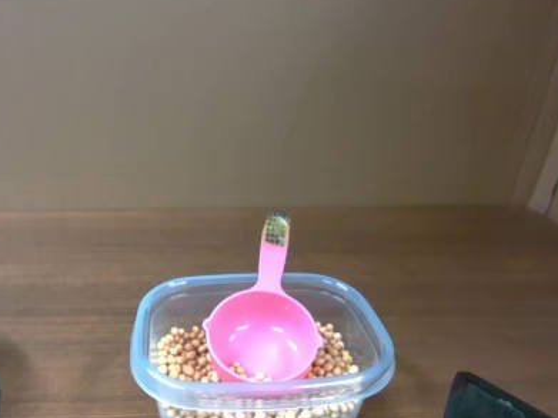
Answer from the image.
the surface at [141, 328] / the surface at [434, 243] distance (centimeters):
41.7
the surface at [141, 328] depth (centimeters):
28.5
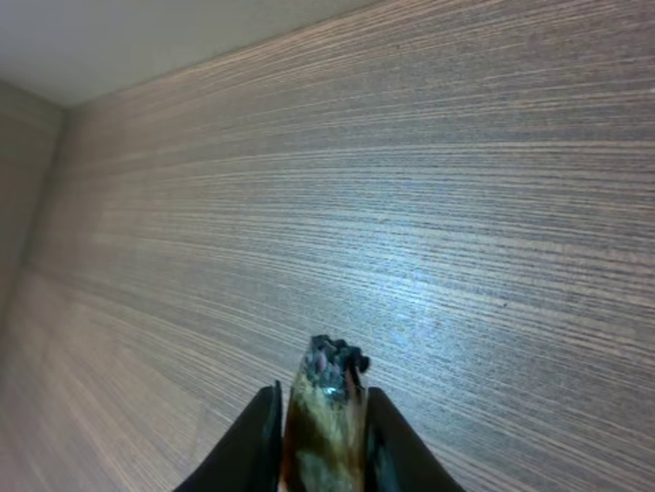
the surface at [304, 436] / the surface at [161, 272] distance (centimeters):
33.9
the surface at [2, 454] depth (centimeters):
57.7
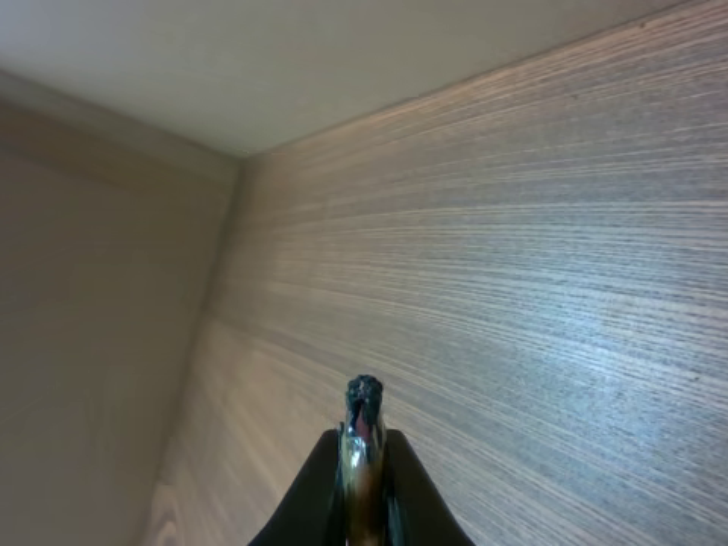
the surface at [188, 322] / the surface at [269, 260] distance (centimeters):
32.1
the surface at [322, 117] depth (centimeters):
53.5
